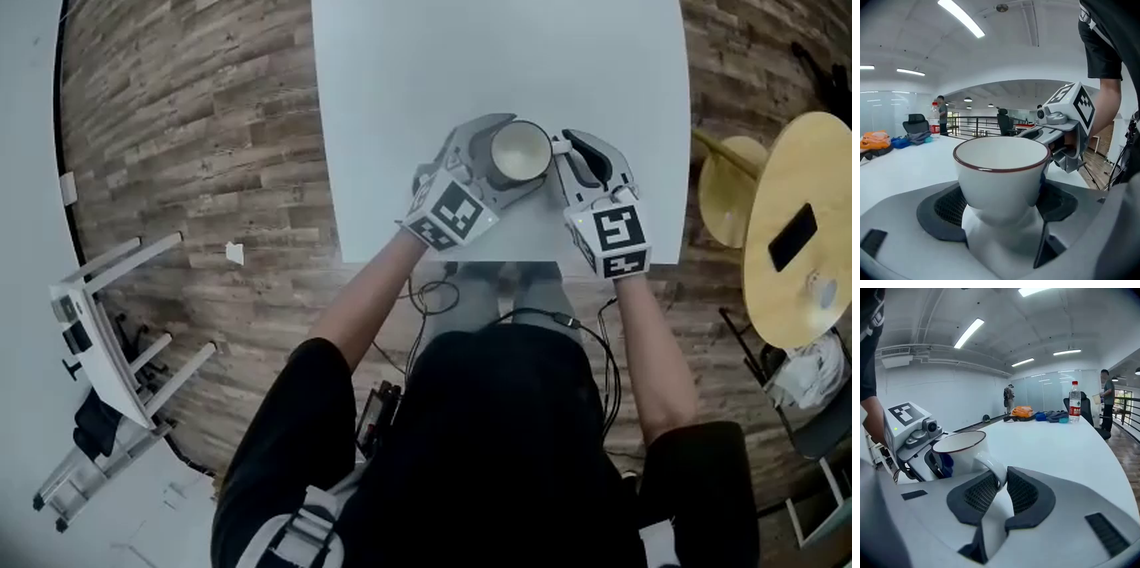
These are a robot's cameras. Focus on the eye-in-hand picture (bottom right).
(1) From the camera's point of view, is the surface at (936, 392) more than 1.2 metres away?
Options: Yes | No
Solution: Yes
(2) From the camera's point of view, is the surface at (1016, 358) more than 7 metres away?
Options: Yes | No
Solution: No
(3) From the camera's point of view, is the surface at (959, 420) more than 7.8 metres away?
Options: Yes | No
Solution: No
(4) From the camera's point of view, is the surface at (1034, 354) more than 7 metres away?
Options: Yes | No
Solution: No
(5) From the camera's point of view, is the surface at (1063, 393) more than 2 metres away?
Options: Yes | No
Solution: Yes
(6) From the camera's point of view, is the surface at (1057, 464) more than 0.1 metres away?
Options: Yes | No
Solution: Yes
